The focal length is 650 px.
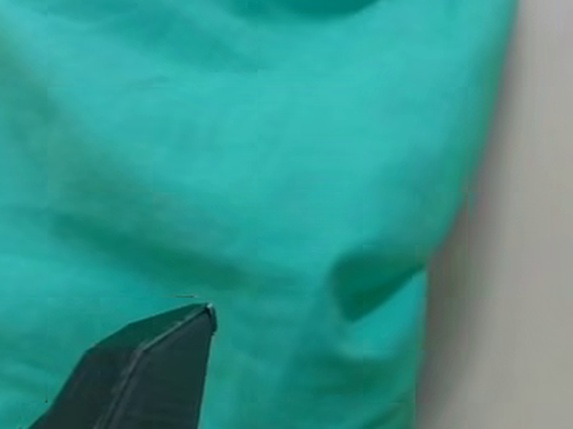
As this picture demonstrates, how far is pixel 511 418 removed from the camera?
0.476 ft

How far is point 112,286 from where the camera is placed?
0.128 metres

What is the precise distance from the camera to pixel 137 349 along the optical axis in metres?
0.075

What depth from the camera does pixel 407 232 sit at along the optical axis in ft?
0.411

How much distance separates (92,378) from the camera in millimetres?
73

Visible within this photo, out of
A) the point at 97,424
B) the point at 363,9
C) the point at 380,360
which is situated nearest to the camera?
the point at 97,424

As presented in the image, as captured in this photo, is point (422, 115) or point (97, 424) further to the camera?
point (422, 115)

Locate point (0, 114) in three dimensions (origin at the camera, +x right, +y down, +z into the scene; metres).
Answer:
(-0.059, -0.021, 0.144)

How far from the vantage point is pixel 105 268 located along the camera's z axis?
13.0 centimetres

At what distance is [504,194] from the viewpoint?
0.177 metres

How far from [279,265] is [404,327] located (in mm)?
26

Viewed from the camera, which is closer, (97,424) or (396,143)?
(97,424)

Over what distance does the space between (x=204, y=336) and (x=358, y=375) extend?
3.1 cm

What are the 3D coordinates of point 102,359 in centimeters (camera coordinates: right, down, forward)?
(-2.1, 1.7, 7.6)

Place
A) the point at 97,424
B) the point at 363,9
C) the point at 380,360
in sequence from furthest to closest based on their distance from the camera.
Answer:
the point at 363,9 > the point at 380,360 > the point at 97,424

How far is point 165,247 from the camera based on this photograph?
126 millimetres

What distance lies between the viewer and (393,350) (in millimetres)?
115

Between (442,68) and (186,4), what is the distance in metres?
0.065

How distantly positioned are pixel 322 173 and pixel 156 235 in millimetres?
35

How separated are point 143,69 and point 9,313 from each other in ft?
0.197

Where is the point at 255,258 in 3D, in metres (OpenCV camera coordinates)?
(-0.006, 0.008, 0.121)

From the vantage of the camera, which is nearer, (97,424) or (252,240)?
(97,424)

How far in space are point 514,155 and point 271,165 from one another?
0.083m
